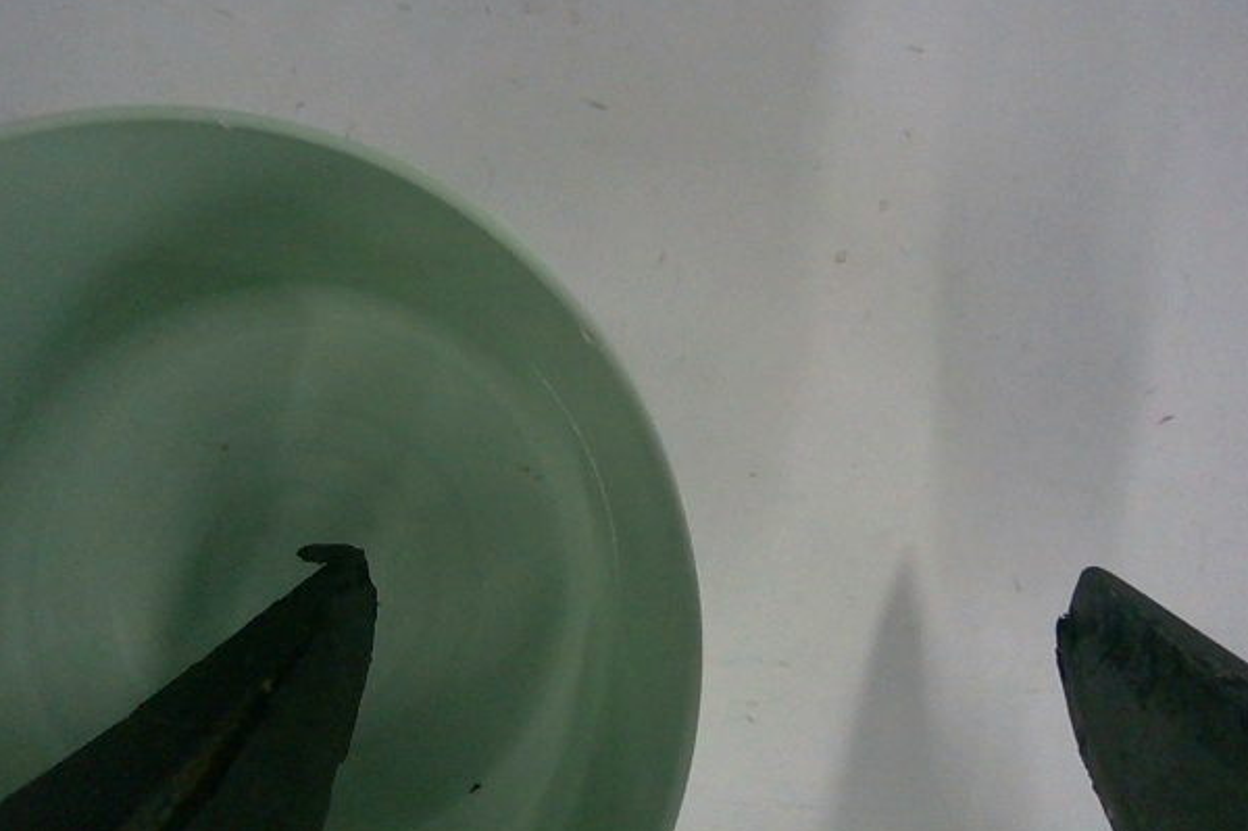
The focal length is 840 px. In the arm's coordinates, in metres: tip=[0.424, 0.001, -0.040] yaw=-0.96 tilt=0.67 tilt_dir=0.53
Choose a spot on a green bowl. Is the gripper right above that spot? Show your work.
Green bowl: pixel (273, 440)
Going straight down, the gripper lands at: (692, 564)
Error right in the image ≈ -0.065 m
Error up in the image ≈ 0.017 m
Image right, in the arm's axes = (cos(yaw), sin(yaw)) = (cos(-0.96), sin(-0.96)) = (0.574, -0.819)
Image up, in the arm's axes = (-sin(yaw), cos(yaw)) = (0.819, 0.574)
Move = error right * image right + error up * image up = -0.065 * (0.574, -0.819) + 0.017 * (0.819, 0.574) = (-0.023, 0.063) m
New position = tip + move = (0.424, 0.001) + (-0.023, 0.063) = (0.401, 0.064) m
Distance to move = sqrt((-0.023)^2 + 0.063^2) = 0.067 m
Lined up (within 0.02 m)? 0.067 >= 0.02, so no
